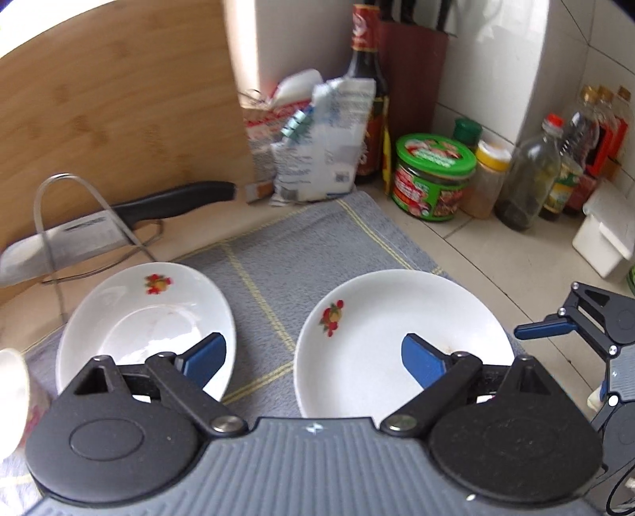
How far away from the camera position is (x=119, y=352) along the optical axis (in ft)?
0.743

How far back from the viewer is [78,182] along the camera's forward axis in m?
0.209

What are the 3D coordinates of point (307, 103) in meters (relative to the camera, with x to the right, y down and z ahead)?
(-0.008, -0.208, 0.339)

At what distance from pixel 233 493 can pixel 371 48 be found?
38.3 centimetres

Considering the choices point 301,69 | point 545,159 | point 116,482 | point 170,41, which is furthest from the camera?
point 301,69

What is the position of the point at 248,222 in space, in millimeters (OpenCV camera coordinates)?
(-80, -52, 350)

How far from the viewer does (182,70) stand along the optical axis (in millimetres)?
224

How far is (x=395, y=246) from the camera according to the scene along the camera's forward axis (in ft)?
1.055

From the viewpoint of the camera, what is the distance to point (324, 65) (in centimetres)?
35.3

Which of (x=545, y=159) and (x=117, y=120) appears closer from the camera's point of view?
(x=117, y=120)

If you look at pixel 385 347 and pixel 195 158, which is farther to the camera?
pixel 195 158

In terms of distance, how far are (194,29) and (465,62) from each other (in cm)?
35.7

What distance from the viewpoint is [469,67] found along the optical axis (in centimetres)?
30.9

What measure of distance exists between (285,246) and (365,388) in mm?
174

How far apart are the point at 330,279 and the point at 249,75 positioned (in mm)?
301

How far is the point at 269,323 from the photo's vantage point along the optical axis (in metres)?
0.262

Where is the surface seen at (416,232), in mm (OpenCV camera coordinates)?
(124, -40, 345)

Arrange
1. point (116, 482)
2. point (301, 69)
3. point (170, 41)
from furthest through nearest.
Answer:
point (301, 69)
point (170, 41)
point (116, 482)

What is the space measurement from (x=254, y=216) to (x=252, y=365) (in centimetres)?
19.1

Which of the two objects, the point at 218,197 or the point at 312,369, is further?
the point at 218,197

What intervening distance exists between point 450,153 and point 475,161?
0.034 meters

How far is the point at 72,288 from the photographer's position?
0.275 meters

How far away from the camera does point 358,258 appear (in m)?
0.312
